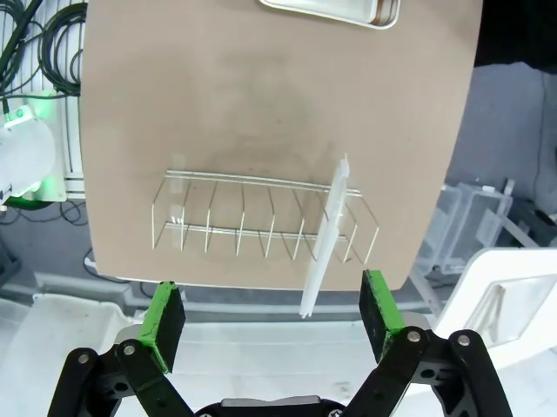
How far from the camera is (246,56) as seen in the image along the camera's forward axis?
38.1 cm

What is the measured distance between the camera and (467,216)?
159.4 cm

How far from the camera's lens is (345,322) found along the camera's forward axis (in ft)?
6.15

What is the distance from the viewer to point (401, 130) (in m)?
0.45

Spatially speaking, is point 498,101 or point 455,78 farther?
point 498,101

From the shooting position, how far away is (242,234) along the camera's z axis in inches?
19.69

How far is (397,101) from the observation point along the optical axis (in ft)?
1.42

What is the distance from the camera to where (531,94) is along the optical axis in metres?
1.32

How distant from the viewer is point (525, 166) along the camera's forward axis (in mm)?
1535

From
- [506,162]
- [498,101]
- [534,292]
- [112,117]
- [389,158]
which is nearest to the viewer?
[112,117]

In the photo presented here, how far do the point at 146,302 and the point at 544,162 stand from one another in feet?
8.72

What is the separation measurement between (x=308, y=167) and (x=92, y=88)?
0.34 metres

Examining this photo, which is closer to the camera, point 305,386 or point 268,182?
point 268,182

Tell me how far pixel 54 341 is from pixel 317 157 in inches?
62.63

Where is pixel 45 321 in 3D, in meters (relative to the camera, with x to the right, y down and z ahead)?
(-1.268, 0.578, 1.322)

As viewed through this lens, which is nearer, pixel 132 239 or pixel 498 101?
pixel 132 239

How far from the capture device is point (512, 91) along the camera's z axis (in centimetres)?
130.3

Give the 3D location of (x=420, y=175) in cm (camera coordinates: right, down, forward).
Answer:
(24.0, -6.6, 49.5)

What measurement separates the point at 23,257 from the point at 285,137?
1.85m

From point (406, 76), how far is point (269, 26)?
0.21 meters

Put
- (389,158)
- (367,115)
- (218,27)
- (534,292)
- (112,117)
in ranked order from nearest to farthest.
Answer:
(218,27)
(112,117)
(367,115)
(389,158)
(534,292)

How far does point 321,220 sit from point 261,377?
4.026 feet

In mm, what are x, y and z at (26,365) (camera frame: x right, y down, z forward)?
(-1214, 726, 1042)
